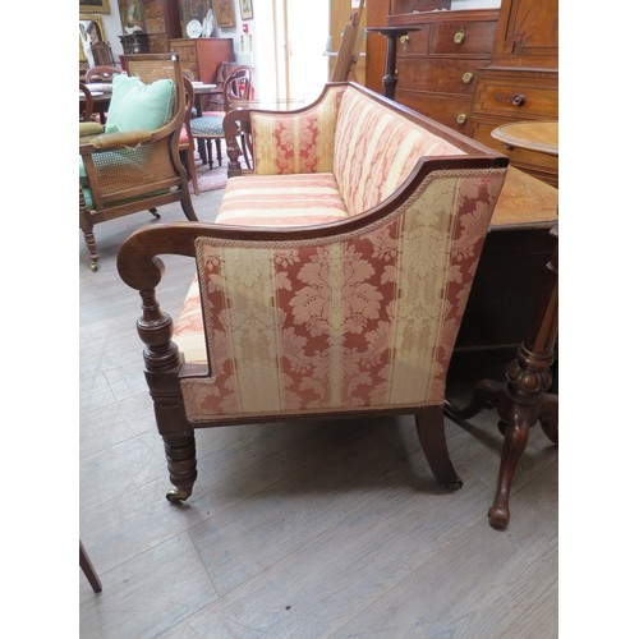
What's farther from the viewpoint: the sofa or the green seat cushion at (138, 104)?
the green seat cushion
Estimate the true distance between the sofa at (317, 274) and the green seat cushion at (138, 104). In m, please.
2.45 metres
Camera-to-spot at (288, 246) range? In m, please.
1.42 metres
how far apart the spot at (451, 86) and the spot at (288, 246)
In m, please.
2.41 metres
